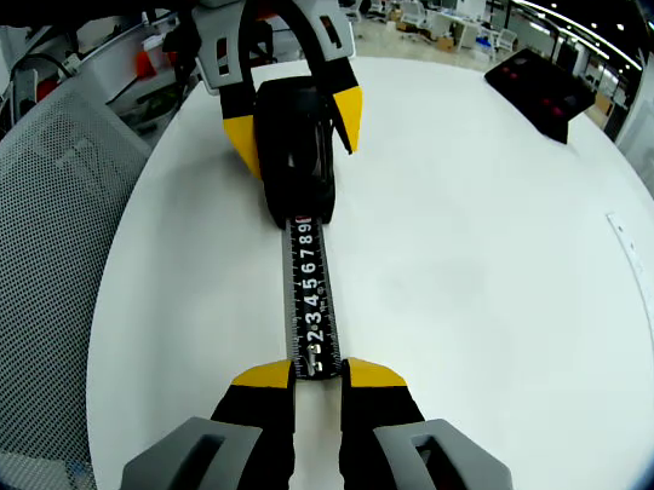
Input: Estimate the tape measure's real width, not how big it looks in the image. I need it in mm. Leave out the unit.
Output: 25
Input: Please tell me the depth of the tape measure as seen from the camera. I need it in mm. Leave out the unit.
Output: 117
